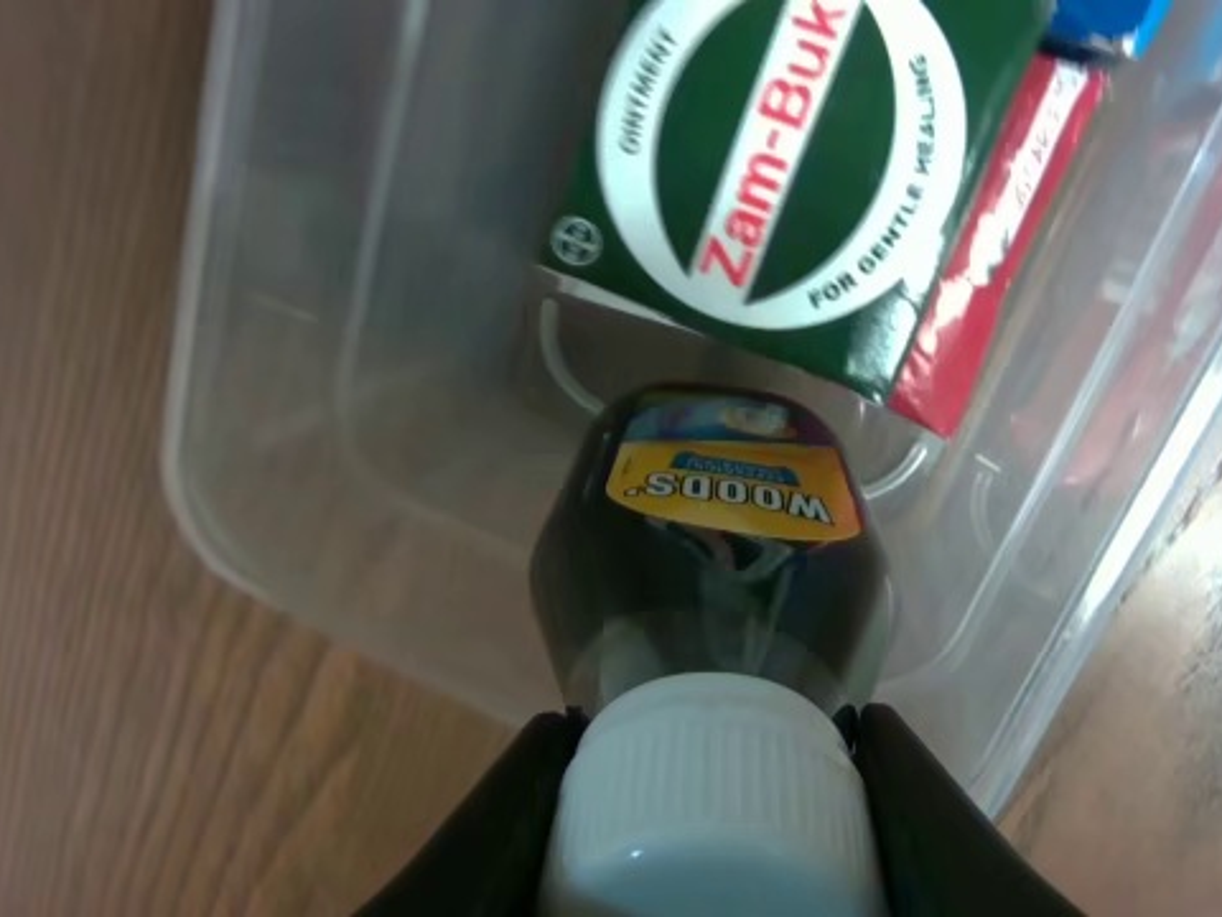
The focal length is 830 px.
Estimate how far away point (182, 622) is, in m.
0.26
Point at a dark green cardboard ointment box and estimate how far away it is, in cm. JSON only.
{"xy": [800, 118], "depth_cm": 13.0}
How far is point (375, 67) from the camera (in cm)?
20.6
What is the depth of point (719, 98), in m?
0.13
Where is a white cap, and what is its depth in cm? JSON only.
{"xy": [716, 816], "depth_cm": 6.8}
